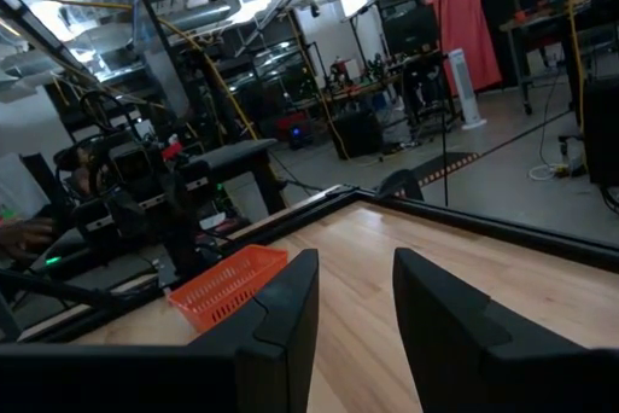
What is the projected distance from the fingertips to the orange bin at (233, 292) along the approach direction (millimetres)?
331 millimetres

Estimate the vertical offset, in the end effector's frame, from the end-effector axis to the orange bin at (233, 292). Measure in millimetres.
Down 234 millimetres

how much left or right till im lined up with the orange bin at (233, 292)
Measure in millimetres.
Left 117 millimetres

